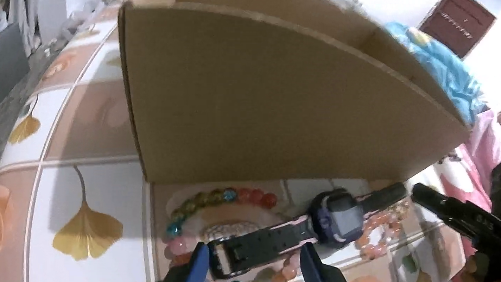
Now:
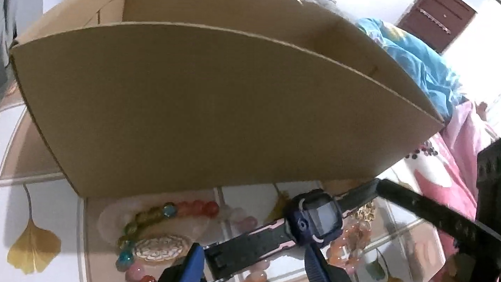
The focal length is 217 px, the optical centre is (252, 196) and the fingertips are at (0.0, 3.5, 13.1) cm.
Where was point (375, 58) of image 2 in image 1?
[404, 63]
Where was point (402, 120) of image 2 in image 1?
[431, 124]
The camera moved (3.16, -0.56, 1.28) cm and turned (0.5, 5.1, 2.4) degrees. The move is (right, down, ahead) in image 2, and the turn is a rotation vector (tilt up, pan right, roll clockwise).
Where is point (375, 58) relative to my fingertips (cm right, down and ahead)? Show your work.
Same point in image 1: (404, 63)
Lens distortion: too large to triangulate
Estimated depth ≈ 18.6 cm
Right of the camera ≈ 14.4 cm
Down from the camera ≈ -16.1 cm
Offset = (right, down, depth) − fingertips = (14.4, -16.1, 18.6) − (0.0, 3.5, 13.1) = (14.4, -19.6, 5.5) cm
Between the fingers? no
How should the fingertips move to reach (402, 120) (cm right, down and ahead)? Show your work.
Same point in image 1: (431, 124)
Lens distortion: too large to triangulate
Estimated depth ≈ 11.1 cm
Right of the camera ≈ 9.9 cm
Down from the camera ≈ -5.0 cm
Offset = (right, down, depth) − fingertips = (9.9, -5.0, 11.1) − (0.0, 3.5, 13.1) = (9.9, -8.5, -2.0) cm
Between the fingers? no
